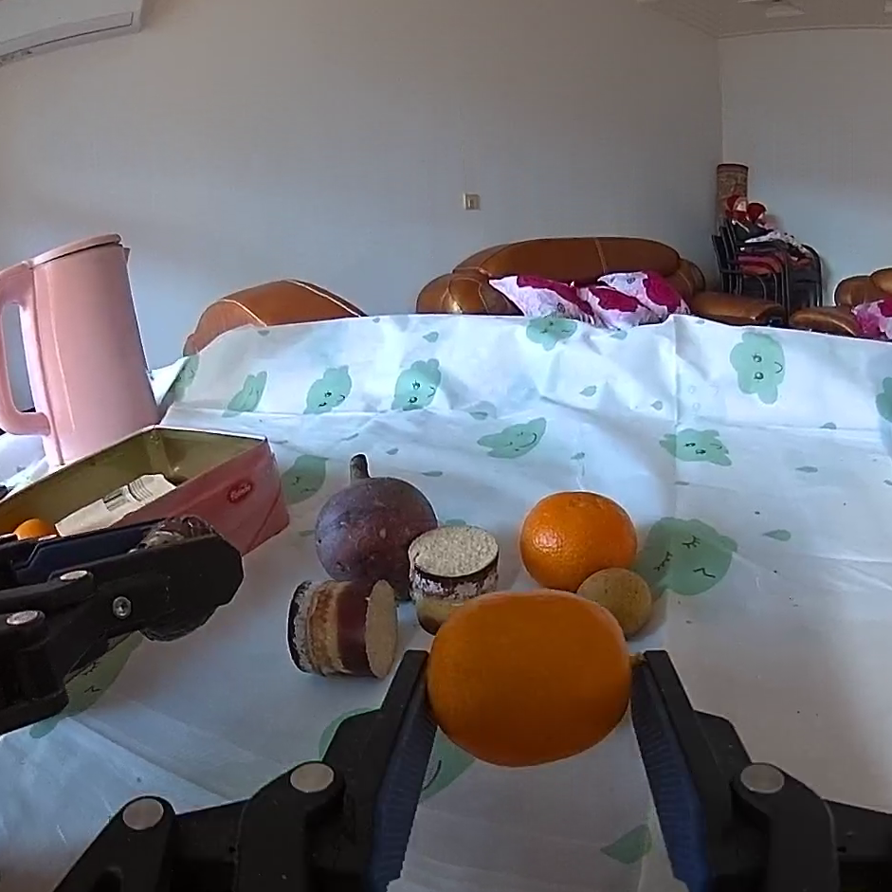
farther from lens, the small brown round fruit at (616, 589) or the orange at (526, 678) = small brown round fruit
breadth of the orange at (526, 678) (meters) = 0.04
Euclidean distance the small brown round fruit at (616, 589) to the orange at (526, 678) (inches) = 4
